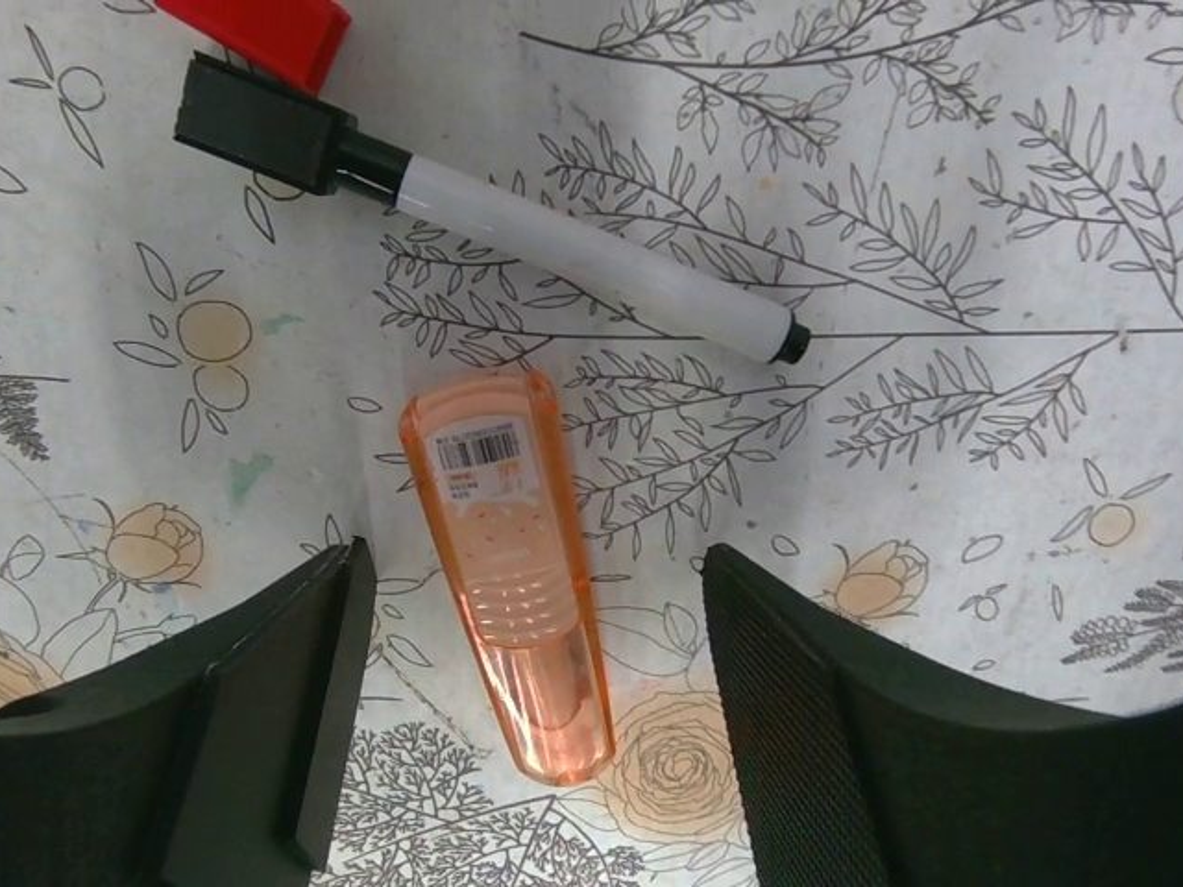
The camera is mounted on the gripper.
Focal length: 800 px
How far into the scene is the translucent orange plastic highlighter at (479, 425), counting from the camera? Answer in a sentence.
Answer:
The translucent orange plastic highlighter at (479, 425) appears at a camera distance of 129 millimetres.
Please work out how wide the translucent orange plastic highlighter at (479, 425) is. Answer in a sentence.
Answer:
A gripper closing on the translucent orange plastic highlighter at (479, 425) needs an opening of about 24 millimetres.
